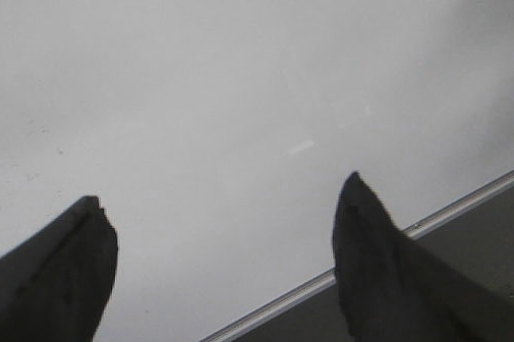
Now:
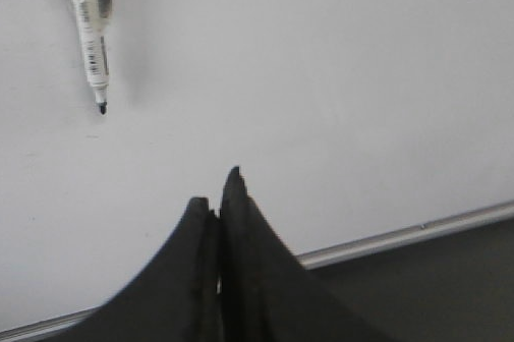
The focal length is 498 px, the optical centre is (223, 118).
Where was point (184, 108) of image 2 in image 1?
[152, 187]
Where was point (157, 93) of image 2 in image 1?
[120, 181]
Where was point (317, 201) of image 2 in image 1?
[307, 234]
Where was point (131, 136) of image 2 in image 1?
hidden
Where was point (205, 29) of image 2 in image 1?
[153, 108]
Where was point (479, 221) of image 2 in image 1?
[469, 209]
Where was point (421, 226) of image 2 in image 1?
[414, 228]
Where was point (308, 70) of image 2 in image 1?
[268, 118]
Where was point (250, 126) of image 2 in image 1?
[224, 185]
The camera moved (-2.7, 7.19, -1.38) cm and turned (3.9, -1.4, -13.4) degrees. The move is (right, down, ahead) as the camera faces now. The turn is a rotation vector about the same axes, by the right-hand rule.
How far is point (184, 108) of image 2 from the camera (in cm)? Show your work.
In image 1: (152, 187)
Lens distortion: small
With the camera's turn undone = (152, 187) rotated by (-3.9, 1.4, 13.4) degrees = (145, 204)
Shift in y = 204 - 108 = 96 px
Pixels from centre = 204 - 118 = 86 px
Depth = (focal length × move down - pixels from centre × move ahead) / shift = (498 × 7.19 - 86 × (-1.38)) / 96 = (3580.62 - (-118.68)) / 96 = 3699.3 / 96 = 38.5 cm
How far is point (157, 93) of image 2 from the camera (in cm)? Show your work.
In image 1: (120, 181)
Lens distortion: small
With the camera's turn undone = (120, 181) rotated by (-3.9, 1.4, 13.4) degrees = (116, 191)
Shift in y = 191 - 93 = 98 px
Pixels from centre = 191 - 118 = 73 px
Depth = (focal length × move down - pixels from centre × move ahead) / shift = (498 × 7.19 - 73 × (-1.38)) / 98 = (3580.62 - (-100.74)) / 98 = 3681.36 / 98 = 37.6 cm
